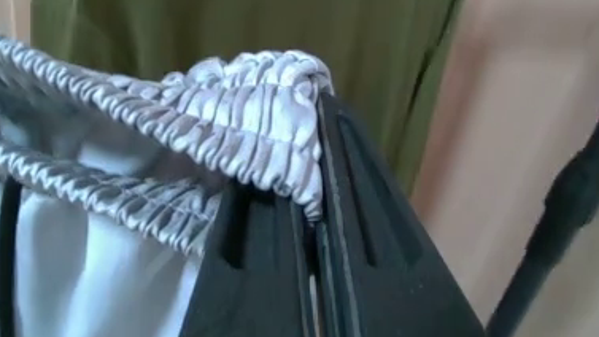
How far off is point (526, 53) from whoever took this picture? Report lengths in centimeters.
59.7 cm
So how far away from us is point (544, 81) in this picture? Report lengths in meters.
0.606 m
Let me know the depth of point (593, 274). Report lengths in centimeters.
72.2 cm
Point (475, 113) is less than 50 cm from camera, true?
nope
